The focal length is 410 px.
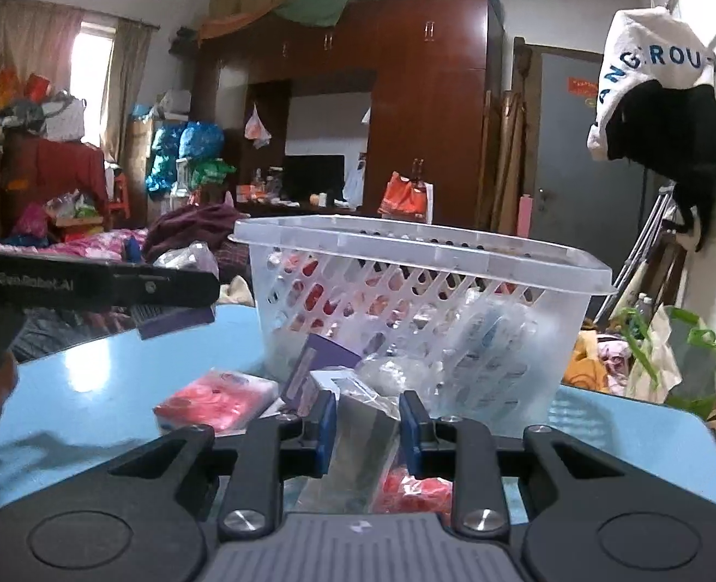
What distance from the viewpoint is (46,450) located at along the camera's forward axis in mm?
192

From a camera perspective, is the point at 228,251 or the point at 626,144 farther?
the point at 228,251

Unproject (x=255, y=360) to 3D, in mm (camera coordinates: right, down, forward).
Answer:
(-97, 65, 372)

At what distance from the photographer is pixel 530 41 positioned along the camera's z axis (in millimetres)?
2432

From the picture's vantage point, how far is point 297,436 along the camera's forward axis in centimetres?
9.9

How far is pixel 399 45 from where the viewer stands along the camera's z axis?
2395mm

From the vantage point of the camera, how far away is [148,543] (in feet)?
0.148

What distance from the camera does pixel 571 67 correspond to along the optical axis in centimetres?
217.0

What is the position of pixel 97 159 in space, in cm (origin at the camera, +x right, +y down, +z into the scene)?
(-213.3, -109.6, 270.7)

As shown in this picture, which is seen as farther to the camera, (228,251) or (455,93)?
(455,93)

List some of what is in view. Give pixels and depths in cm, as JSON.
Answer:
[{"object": "silvery packet", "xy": [358, 448], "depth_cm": 12.6}, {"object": "basket", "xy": [426, 252], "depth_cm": 24.0}]

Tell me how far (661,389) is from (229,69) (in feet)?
12.286

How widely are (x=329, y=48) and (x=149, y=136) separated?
177.1cm

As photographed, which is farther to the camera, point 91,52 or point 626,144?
point 91,52

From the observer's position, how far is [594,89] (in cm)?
213.1

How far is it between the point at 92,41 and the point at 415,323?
419.2 cm

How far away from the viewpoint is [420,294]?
0.258 metres

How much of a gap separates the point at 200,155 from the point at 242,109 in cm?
52.9
